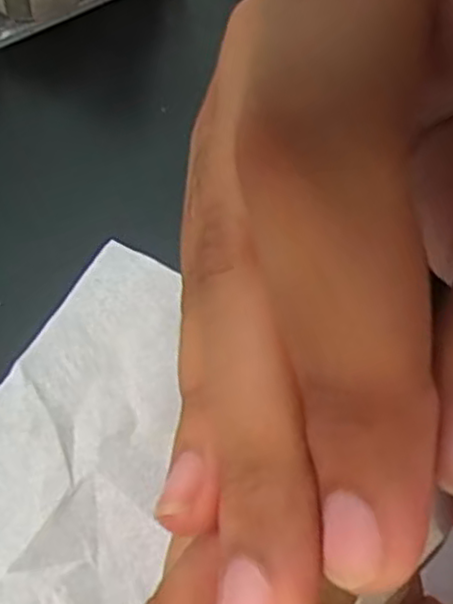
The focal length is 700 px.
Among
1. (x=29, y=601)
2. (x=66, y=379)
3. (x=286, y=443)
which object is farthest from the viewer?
(x=66, y=379)

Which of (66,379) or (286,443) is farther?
(66,379)

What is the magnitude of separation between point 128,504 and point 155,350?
0.040 m

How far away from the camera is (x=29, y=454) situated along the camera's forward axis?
0.522ft

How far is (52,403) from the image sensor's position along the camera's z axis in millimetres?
167

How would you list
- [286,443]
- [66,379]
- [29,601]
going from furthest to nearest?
[66,379] > [29,601] > [286,443]

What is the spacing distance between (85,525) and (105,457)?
0.054 feet

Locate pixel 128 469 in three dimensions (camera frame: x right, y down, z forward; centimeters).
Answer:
(-2.3, 4.0, 16.1)

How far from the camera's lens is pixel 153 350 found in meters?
0.178

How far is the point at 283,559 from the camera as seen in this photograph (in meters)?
0.080

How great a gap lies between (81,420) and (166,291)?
1.65 inches

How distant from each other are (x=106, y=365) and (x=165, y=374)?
1.5 cm

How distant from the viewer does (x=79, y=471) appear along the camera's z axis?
159 millimetres

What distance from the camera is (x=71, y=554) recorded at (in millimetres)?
150

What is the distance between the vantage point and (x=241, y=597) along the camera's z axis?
0.079 metres

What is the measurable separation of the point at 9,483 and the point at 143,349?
0.047 metres

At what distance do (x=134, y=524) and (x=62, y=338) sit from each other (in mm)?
51

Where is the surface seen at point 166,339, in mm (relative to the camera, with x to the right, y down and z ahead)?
(-16, 10, 180)

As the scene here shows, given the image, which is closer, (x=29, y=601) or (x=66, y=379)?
(x=29, y=601)

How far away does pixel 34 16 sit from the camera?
0.223m

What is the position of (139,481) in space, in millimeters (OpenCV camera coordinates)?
(-20, 42, 160)

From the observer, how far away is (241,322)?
0.087 m
